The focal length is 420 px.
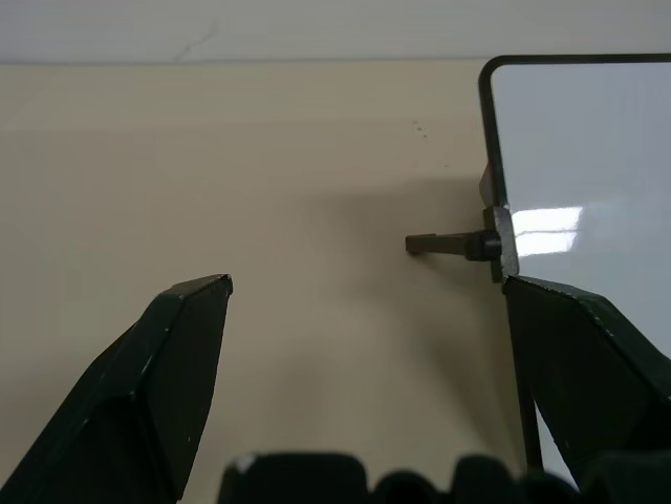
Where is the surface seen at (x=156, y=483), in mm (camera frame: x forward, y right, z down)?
(66, -29, 37)

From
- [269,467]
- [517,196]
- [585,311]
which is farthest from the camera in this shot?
[517,196]

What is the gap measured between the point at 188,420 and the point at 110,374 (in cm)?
1.8

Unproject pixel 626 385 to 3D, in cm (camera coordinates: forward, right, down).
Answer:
(6.3, 4.5, 2.0)

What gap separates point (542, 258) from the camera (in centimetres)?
17.2

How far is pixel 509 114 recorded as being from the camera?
17.9 cm

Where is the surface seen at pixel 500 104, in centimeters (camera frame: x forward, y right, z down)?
(17.9, 7.3, -6.6)

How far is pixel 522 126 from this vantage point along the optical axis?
0.180 meters

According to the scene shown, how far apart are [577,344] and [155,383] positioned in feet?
0.236

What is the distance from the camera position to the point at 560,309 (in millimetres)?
78

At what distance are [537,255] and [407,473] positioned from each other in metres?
0.140

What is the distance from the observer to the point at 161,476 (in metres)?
0.065

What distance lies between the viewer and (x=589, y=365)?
0.229 ft

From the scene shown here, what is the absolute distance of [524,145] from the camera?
0.178 meters

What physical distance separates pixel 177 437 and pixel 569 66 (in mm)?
218

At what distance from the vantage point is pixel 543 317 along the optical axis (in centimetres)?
8.4

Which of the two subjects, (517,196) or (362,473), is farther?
(517,196)

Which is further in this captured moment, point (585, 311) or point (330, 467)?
point (585, 311)

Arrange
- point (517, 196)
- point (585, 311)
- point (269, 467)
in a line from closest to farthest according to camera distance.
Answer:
point (269, 467)
point (585, 311)
point (517, 196)

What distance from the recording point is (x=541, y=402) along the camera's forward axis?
83 millimetres

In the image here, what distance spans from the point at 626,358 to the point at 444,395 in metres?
0.151
